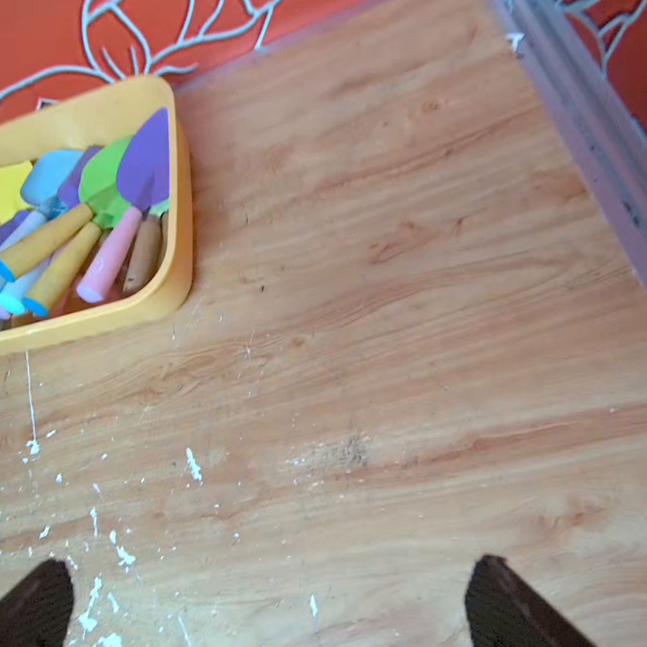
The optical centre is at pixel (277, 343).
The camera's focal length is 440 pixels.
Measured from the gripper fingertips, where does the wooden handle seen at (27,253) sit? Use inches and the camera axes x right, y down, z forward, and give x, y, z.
(-8.8, -4.7, 12.0)

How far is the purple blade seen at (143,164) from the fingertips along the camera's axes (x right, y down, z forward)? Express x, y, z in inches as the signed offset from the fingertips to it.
(-5.3, -8.6, 14.4)

